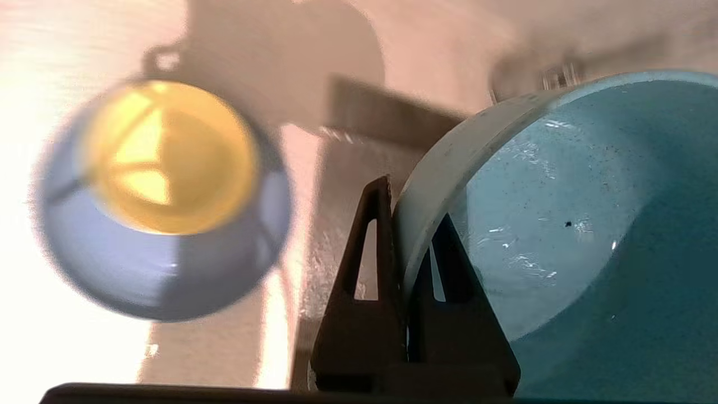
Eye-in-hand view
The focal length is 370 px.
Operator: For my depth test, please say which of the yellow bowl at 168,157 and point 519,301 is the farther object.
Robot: The yellow bowl at 168,157 is the farther one.
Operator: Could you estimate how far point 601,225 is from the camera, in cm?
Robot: Looks like 14.7 cm.
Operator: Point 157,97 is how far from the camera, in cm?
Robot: 29.3 cm, roughly.
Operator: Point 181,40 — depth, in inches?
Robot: The camera is 13.5 in from point 181,40.
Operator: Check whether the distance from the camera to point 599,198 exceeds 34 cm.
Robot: no
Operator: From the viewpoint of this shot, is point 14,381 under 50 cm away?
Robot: yes
